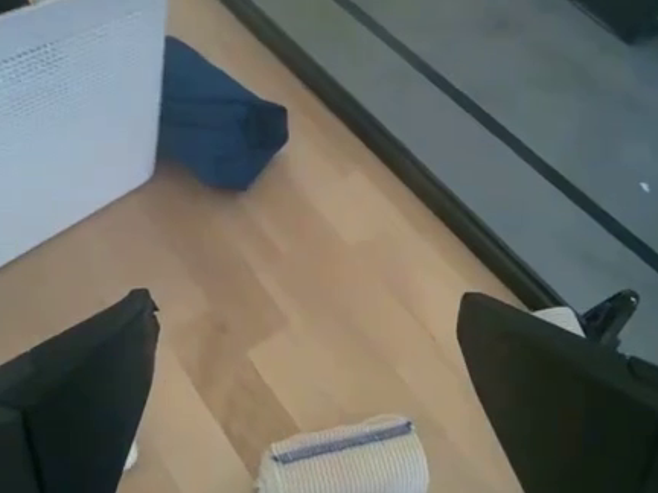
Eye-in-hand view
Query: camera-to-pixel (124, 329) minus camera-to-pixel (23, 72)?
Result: Approximately -17.7 cm
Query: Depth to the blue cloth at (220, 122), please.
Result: Approximately 45.6 cm
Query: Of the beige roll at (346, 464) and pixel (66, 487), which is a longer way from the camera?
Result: The beige roll at (346, 464)
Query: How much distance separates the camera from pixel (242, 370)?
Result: Approximately 38.2 cm
